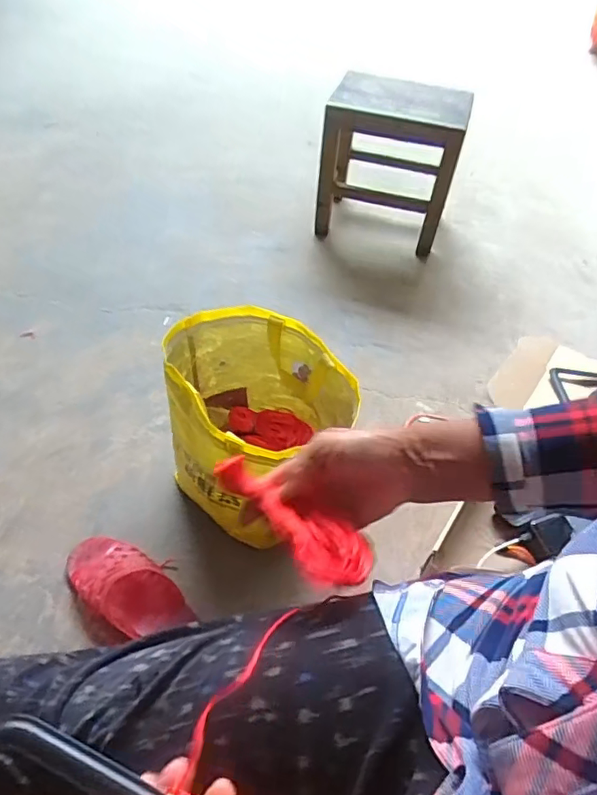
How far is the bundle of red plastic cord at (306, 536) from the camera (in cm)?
44.4
